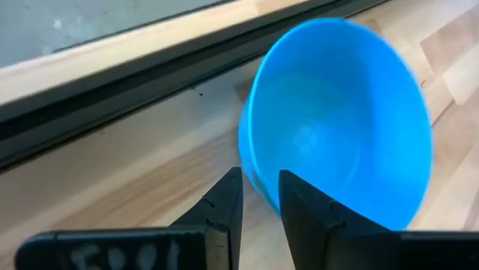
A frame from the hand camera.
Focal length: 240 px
> What about the blue bowl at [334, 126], within 4 cm of the jaw tips? Yes or no?
no
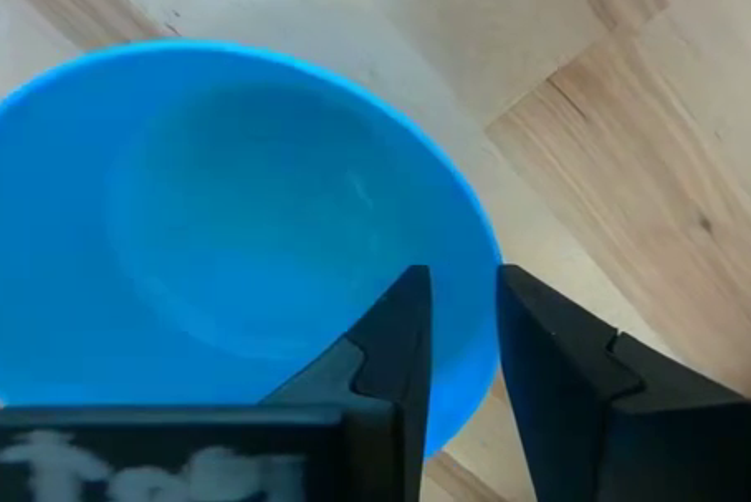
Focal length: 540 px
> What about the blue mini bowl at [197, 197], within 10 cm of the jaw tips? Yes or no?
yes
